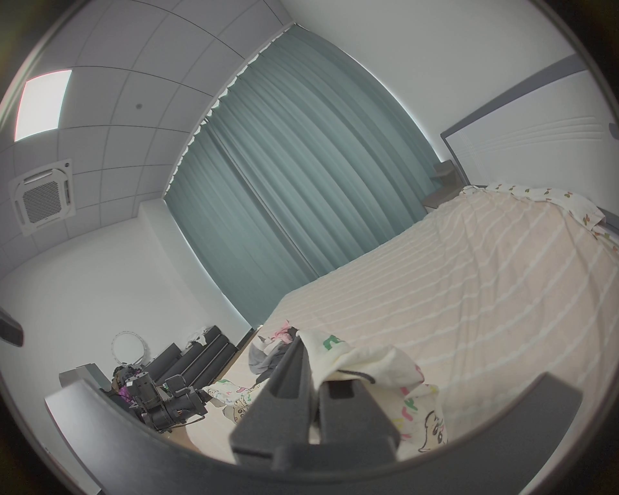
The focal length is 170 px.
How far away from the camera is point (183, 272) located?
84.75 inches

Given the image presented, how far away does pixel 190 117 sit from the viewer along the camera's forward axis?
1.497 metres

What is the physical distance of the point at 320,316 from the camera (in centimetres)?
89.9

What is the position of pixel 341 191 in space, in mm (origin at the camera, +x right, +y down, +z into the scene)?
(307, -532, 1532)

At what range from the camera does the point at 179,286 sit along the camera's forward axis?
7.130 feet

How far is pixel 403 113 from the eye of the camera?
3.635 feet

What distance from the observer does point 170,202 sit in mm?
2322

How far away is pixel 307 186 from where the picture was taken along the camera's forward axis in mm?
1607

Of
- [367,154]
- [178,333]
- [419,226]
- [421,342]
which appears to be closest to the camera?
[421,342]

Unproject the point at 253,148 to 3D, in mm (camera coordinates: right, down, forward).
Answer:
(-610, -1085, 1623)

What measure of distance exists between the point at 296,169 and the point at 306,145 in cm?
25.9

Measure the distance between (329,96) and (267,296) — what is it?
247.4 cm

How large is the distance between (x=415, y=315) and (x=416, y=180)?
132.2cm

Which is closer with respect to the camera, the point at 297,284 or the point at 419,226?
the point at 419,226

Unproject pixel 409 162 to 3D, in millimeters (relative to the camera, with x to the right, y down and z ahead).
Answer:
(902, -763, 1259)

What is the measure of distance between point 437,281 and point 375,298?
28.7cm

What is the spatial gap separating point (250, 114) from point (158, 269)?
2648mm

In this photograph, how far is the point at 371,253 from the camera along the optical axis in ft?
4.140

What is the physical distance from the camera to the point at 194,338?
1902 mm

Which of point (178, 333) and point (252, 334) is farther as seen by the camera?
point (252, 334)

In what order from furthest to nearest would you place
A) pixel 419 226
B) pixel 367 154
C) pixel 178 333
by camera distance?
pixel 178 333
pixel 367 154
pixel 419 226

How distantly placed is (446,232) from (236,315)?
2.875 metres

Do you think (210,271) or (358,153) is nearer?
(358,153)
